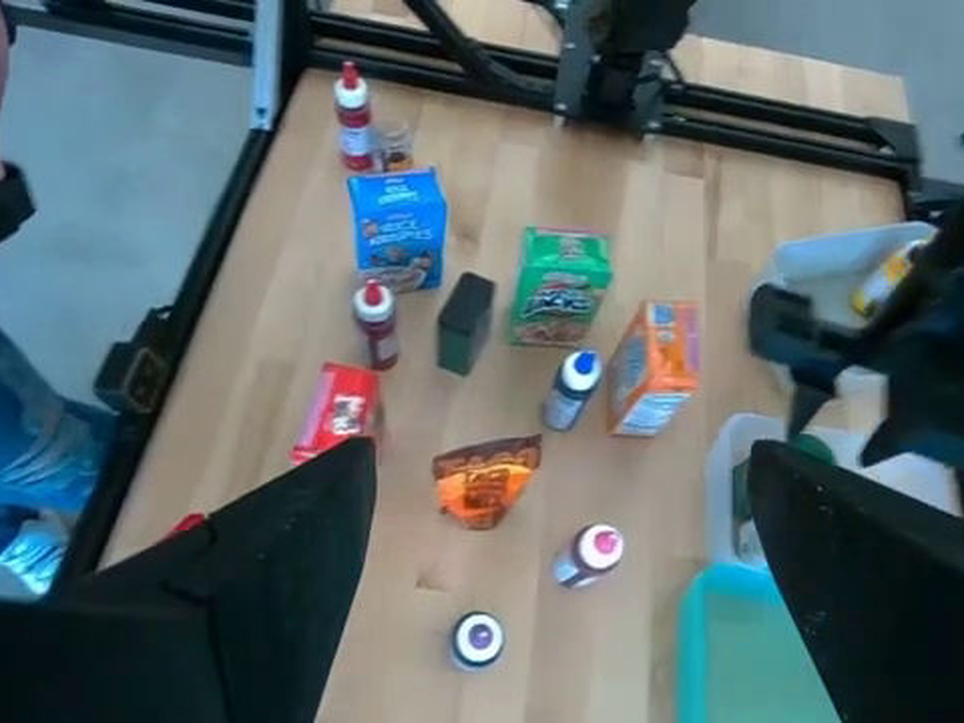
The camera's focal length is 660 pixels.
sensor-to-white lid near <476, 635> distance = 16 in.
